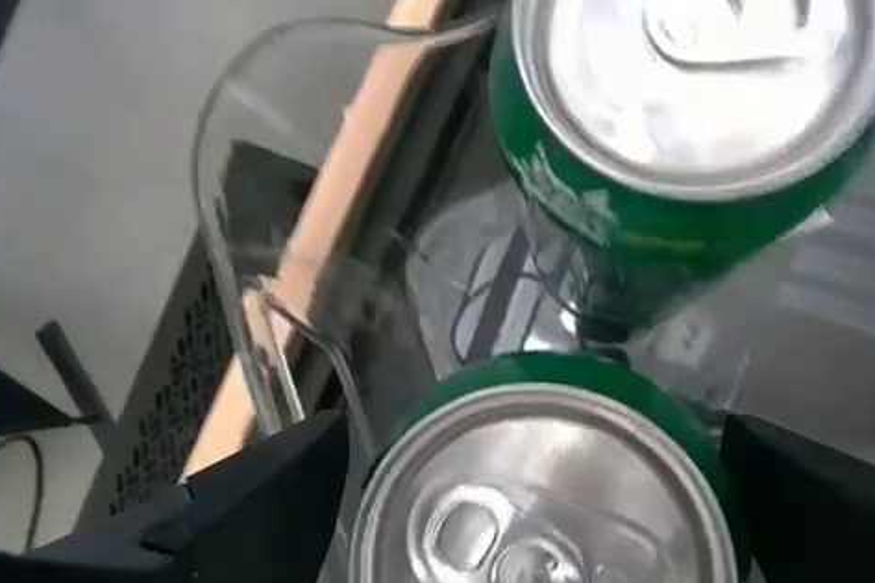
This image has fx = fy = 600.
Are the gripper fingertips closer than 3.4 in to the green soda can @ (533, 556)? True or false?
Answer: true
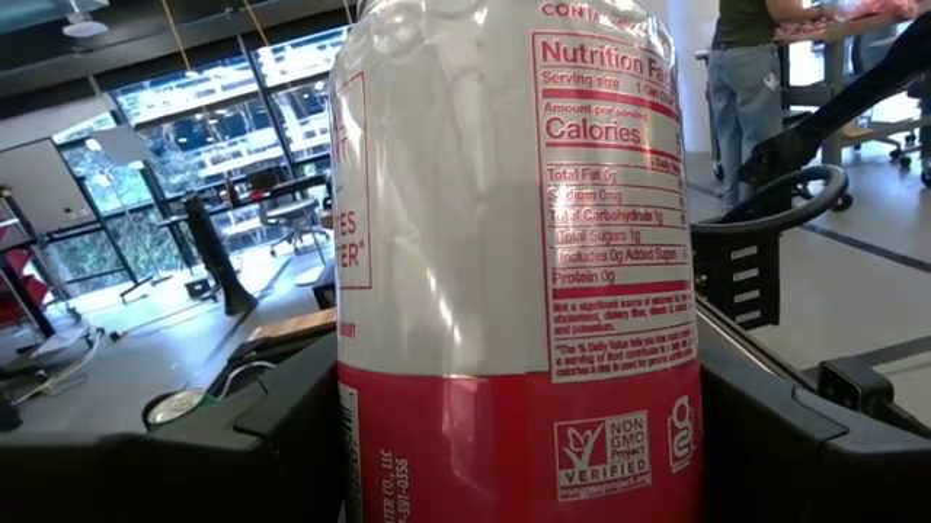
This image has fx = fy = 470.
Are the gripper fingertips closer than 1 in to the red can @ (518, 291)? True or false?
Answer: false
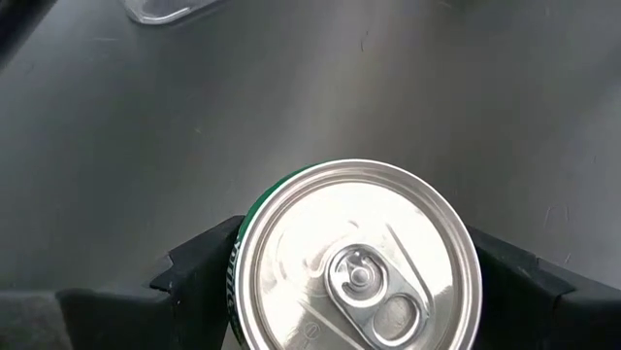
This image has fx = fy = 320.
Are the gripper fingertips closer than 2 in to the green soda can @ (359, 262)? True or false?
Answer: true
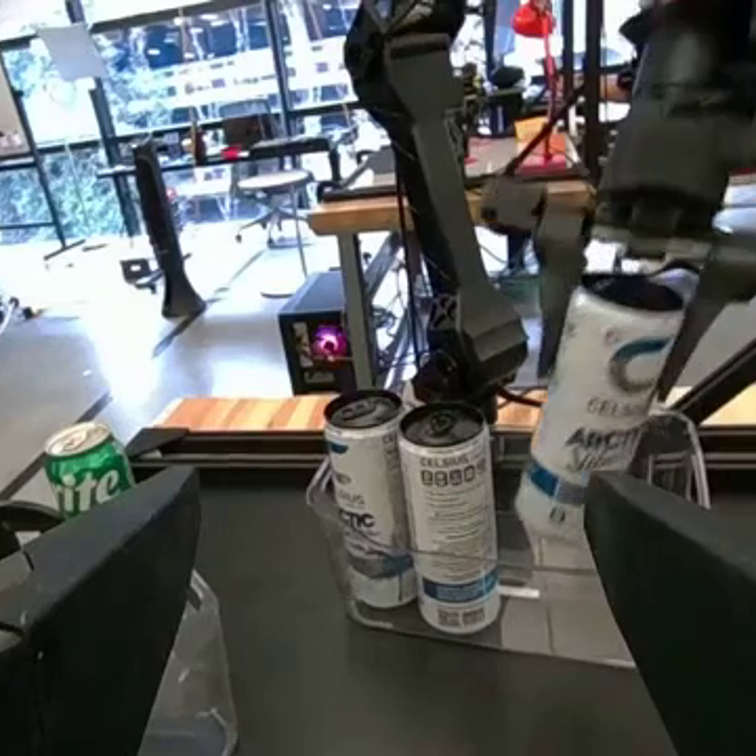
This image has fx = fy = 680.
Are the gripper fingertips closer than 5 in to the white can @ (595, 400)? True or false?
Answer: false
